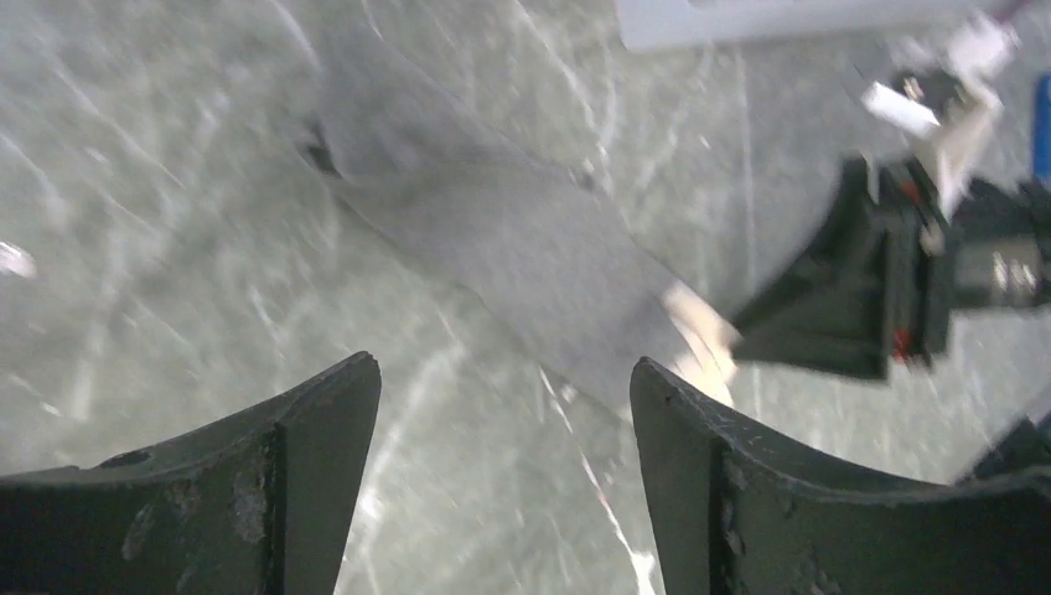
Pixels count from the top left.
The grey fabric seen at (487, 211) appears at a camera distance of 28.6 cm.
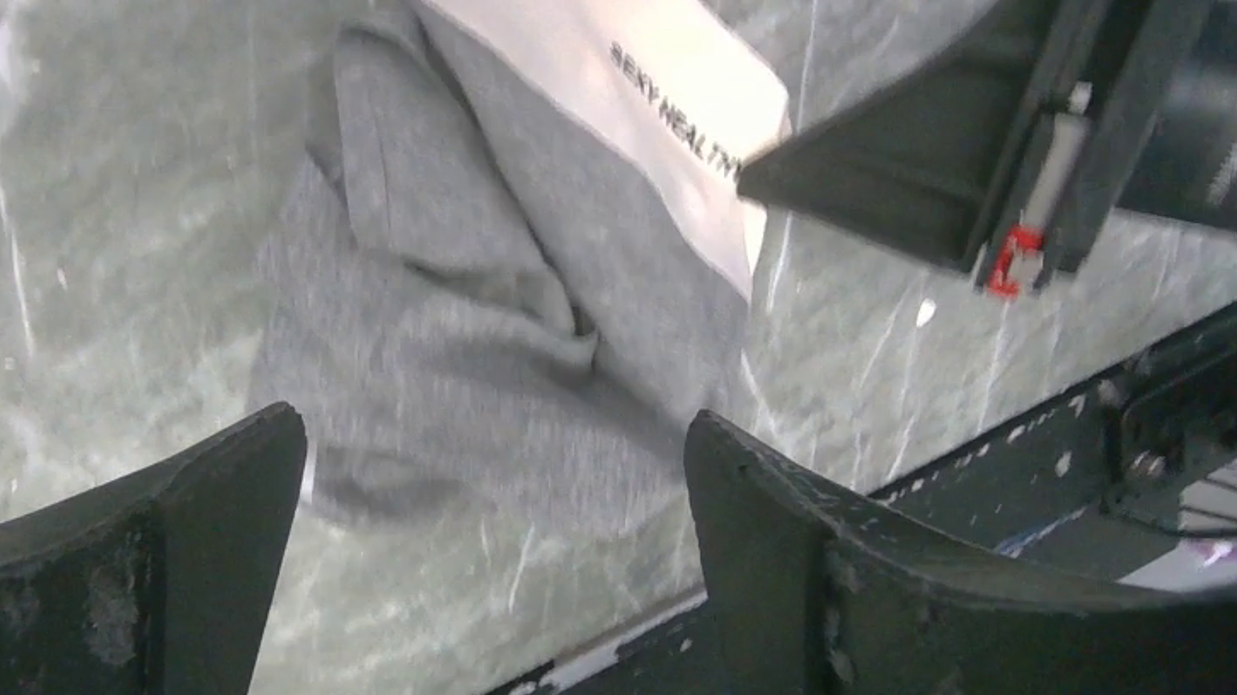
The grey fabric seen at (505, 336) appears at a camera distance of 23.2 cm.
